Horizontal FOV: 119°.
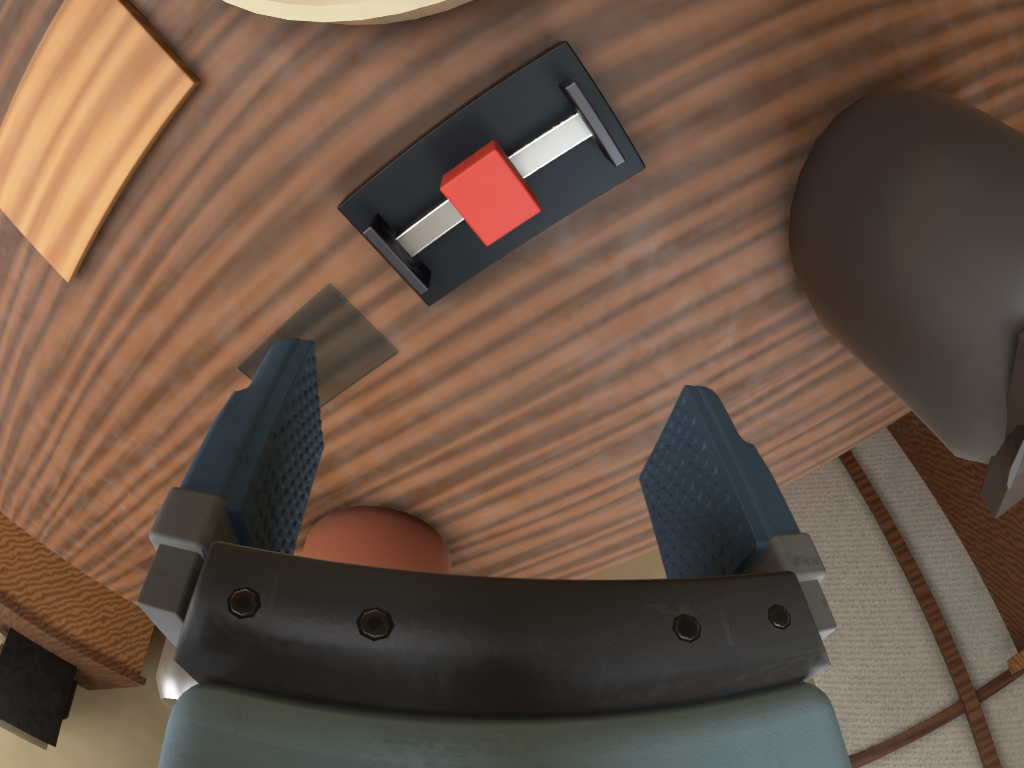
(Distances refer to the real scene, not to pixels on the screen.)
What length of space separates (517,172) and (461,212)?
50 millimetres

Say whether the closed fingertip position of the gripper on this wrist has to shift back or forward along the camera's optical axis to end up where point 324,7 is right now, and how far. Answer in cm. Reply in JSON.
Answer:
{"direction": "forward", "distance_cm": 8.1}

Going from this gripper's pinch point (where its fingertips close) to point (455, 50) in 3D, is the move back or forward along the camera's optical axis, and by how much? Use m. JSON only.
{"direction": "forward", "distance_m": 0.184}

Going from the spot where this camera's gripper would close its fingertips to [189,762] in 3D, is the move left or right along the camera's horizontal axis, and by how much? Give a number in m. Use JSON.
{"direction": "left", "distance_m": 0.031}

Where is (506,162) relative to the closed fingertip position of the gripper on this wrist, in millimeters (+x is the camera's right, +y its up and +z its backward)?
(0, 157, -177)

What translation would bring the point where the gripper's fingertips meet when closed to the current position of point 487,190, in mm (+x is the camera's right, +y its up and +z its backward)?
(-13, 141, -188)

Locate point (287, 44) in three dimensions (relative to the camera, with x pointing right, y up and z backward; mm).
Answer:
(-176, 265, -295)

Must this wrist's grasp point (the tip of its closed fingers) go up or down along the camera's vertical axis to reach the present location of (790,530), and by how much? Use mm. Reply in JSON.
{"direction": "down", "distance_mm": 21}

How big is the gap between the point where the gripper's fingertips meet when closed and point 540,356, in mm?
375

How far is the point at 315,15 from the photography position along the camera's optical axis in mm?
218

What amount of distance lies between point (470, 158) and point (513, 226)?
59 mm

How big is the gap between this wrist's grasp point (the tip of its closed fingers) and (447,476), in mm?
499

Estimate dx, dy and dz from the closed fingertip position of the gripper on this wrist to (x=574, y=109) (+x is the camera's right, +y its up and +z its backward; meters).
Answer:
(0.050, 0.211, -0.192)

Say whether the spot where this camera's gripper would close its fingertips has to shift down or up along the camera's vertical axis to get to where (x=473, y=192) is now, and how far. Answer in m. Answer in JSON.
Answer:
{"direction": "up", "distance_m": 0.140}

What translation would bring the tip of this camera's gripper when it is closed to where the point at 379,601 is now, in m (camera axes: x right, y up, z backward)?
(-0.013, -0.019, 0.072)

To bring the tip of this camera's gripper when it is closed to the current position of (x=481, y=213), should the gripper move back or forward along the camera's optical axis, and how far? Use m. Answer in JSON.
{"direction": "forward", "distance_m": 0.198}

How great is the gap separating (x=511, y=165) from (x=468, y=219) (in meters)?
0.049

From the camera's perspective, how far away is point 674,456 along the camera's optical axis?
12.6 cm

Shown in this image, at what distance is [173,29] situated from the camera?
0.265 m

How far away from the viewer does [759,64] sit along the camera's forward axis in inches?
12.61
